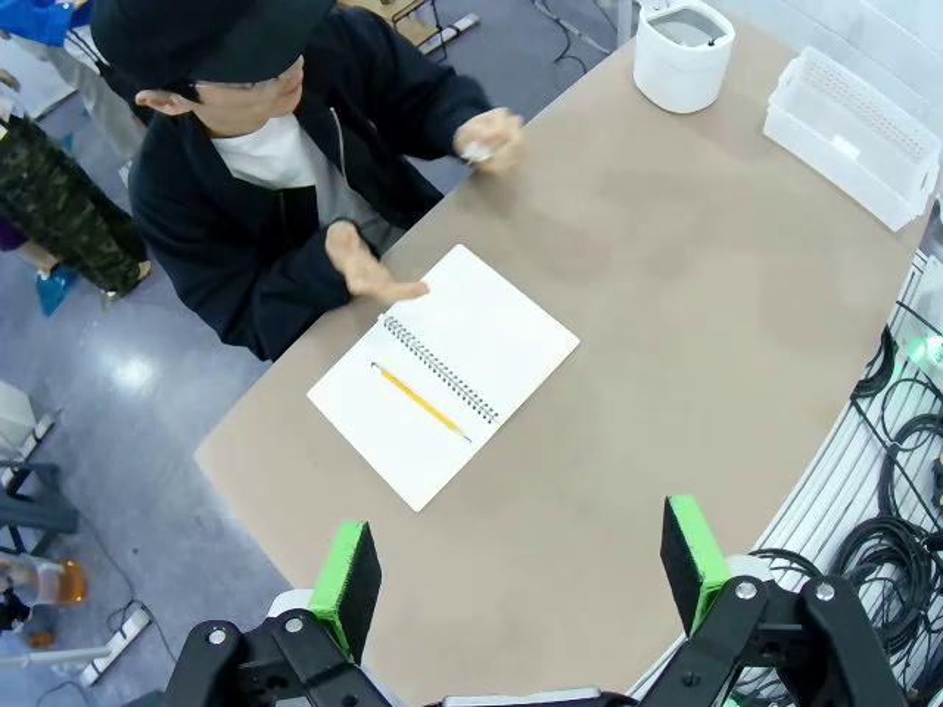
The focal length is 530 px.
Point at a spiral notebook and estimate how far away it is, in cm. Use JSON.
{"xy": [457, 357], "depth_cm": 64.5}
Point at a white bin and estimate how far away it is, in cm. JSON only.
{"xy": [827, 114], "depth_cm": 69.1}
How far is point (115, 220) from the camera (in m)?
1.666
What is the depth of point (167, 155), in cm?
53.8
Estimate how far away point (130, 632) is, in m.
1.383
